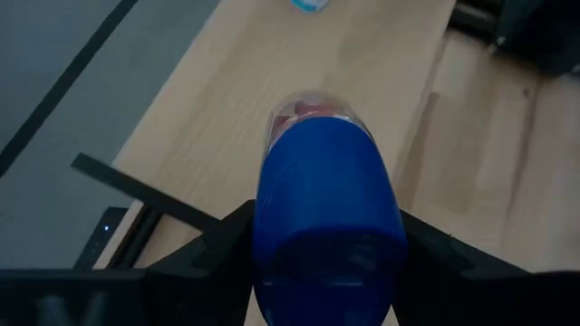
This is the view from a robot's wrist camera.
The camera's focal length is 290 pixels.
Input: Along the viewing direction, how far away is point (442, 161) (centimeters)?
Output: about 38.3 cm
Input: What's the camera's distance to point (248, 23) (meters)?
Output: about 0.252 m
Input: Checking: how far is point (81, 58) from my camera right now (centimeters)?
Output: about 139.2 cm
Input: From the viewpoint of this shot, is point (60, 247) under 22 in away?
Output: no
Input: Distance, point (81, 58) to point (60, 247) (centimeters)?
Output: about 87.9 cm
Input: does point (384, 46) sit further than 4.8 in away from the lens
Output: yes
